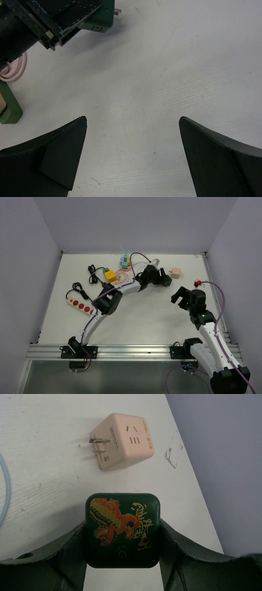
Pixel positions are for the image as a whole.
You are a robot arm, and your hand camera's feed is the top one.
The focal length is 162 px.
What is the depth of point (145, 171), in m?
0.282
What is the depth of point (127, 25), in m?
0.314
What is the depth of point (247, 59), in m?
0.239
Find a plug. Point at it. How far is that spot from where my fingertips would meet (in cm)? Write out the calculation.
Where the fingertips would meet: pixel (132, 120), depth ≈ 14.9 cm
Plug: pixel (102, 18), depth ≈ 24.9 cm
Forward = object depth - fingertip depth = 24.9 - 14.9 = 10.0 cm
Right of the fingertips ≈ -4.8 cm
Down from the fingertips ≈ -14.6 cm
Straight-line distance = √(forward² + right² + down²) = √(10.0² + (-4.8)² + (-14.6)²) = 18.3 cm
